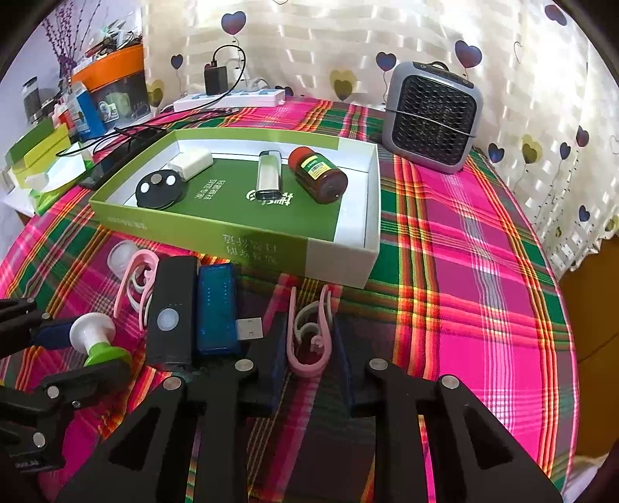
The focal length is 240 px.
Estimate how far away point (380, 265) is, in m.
0.16
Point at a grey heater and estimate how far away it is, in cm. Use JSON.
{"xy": [433, 114], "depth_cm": 20.8}
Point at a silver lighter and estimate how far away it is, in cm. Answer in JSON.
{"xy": [269, 163], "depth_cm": 21.3}
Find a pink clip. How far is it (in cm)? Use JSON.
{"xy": [142, 257], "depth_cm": 12.6}
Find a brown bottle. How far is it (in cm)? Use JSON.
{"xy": [325, 182], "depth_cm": 17.4}
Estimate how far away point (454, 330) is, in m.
0.13
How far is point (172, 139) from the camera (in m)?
0.23
